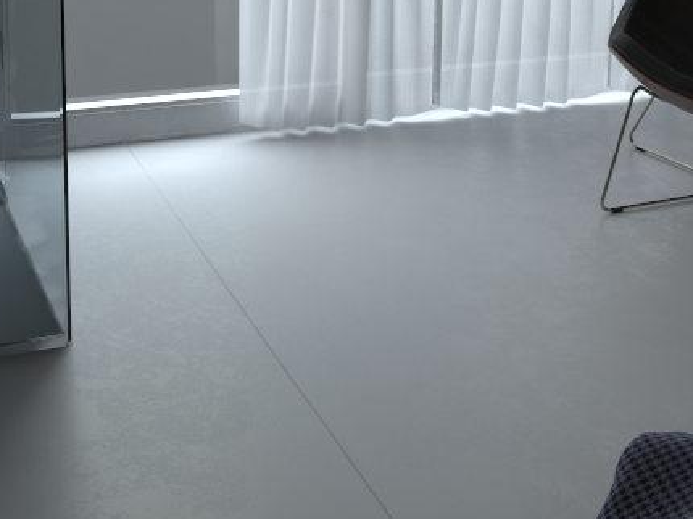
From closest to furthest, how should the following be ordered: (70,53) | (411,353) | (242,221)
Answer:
1. (411,353)
2. (242,221)
3. (70,53)

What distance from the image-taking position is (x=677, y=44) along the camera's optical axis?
3.76 meters

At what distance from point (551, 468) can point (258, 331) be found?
750mm

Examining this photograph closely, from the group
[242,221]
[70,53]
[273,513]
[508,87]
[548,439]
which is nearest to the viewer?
[273,513]

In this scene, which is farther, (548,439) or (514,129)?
(514,129)

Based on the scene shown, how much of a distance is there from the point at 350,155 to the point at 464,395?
54.9 inches

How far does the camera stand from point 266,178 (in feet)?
12.6

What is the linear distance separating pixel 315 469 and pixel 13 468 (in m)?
0.50

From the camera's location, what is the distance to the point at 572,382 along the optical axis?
2.79 m

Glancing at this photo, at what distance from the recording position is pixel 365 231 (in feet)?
11.5

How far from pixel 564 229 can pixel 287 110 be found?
41.1 inches

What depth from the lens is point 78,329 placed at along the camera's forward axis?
3.01 m

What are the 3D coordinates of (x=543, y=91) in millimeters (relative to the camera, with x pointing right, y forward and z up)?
(613, 4408, 517)

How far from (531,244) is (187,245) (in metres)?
0.81

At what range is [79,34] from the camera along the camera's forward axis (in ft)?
13.1

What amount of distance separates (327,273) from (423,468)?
0.83 meters

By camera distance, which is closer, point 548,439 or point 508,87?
point 548,439

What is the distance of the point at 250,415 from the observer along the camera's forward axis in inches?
106

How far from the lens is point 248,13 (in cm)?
402

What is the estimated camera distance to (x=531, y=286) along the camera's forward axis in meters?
3.21

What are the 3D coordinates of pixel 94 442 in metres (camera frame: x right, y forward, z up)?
(-0.43, 2.61, -0.30)

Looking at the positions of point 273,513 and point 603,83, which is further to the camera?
point 603,83

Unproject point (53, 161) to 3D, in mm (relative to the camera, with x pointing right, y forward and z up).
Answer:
(-555, 2794, 189)
